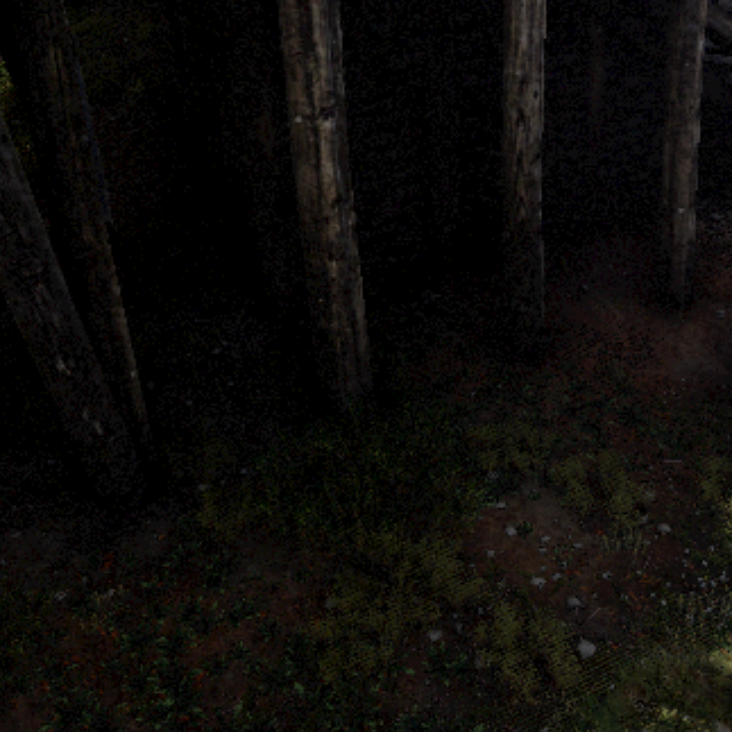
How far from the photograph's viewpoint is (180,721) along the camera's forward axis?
5.69 metres

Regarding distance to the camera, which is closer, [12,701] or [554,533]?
[12,701]

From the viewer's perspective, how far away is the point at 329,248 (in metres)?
7.19

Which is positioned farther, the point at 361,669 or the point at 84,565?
the point at 84,565

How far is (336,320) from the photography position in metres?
7.61

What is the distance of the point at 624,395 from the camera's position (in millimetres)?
8238

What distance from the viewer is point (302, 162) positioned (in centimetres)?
678

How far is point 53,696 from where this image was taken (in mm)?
5962

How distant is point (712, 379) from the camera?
846 centimetres

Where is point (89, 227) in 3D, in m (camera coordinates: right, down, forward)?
(-2.43, -1.27, 6.45)

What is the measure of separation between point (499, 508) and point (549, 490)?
1.82 feet

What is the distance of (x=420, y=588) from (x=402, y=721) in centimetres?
112

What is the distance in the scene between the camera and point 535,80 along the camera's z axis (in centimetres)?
719

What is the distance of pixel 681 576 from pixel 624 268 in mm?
5347

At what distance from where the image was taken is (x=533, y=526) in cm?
692

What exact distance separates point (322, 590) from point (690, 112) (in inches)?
264

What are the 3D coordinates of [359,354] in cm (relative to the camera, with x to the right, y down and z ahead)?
(-5, -18, 790)

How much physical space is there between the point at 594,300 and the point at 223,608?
6.24 m

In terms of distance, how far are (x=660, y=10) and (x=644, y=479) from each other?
680 cm

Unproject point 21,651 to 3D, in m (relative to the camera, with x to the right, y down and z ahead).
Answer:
(-2.55, 2.03, 6.09)
